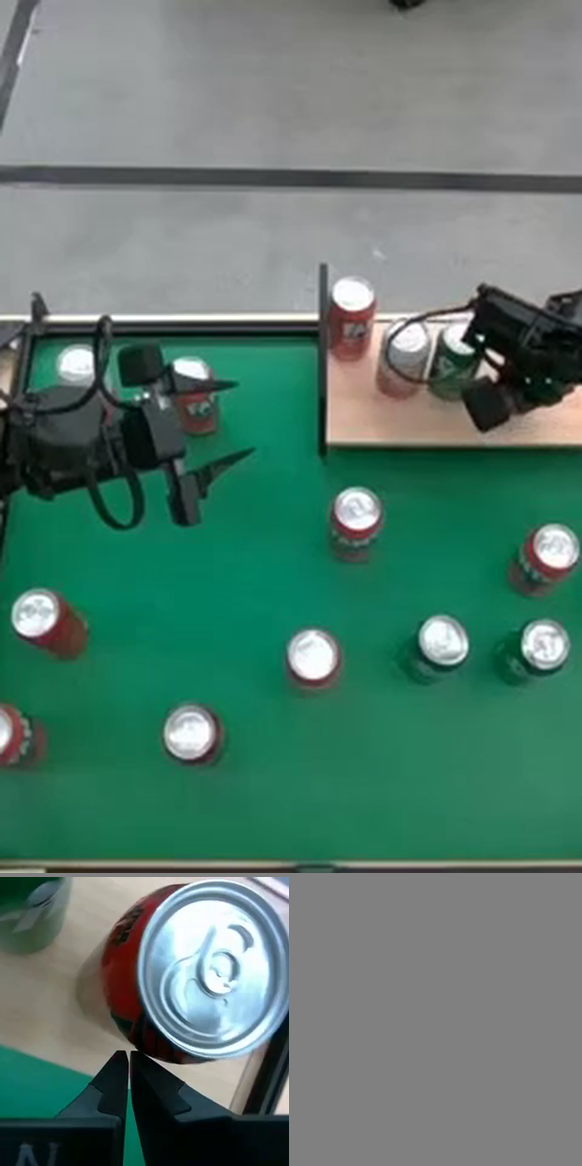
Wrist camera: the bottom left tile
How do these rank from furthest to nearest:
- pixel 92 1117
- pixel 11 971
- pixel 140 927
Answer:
pixel 11 971 > pixel 140 927 > pixel 92 1117

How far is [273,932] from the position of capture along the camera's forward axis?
3.87 inches

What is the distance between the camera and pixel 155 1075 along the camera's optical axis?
0.081m

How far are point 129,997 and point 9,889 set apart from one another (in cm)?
5.0

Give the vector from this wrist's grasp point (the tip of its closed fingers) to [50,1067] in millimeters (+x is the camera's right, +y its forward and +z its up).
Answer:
(-67, 81, -17)

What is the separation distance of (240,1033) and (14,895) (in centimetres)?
8.8

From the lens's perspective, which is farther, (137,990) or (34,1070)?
(34,1070)

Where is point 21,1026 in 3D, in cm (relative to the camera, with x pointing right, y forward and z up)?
(-8.9, 17.8, -0.3)

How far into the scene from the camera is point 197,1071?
0.231 meters

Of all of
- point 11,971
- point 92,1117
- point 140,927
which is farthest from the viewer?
point 11,971

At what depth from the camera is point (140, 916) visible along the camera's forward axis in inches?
3.47

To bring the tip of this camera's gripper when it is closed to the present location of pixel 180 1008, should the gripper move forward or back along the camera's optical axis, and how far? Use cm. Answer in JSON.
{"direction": "back", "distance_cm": 2.1}

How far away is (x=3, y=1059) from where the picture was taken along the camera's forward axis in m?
0.179

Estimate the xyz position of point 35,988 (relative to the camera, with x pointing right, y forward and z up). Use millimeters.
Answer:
(-78, 178, 24)

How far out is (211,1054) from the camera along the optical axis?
0.305 feet

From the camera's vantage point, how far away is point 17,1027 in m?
0.177

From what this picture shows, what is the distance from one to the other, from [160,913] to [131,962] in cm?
1.8

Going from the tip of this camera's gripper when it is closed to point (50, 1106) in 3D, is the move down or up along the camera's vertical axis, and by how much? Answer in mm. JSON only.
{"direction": "down", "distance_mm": 50}

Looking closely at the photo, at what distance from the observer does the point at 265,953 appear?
0.326 feet

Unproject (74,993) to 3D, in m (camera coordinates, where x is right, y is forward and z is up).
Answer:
(-0.052, 0.189, 0.021)

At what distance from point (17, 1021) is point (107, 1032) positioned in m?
0.067

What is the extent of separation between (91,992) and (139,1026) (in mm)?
111

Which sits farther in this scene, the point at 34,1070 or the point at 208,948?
the point at 34,1070

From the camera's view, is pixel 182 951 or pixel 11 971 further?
pixel 11 971

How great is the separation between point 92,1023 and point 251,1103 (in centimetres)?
20.2

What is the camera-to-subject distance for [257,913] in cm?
9.5

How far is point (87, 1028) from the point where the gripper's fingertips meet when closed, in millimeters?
94
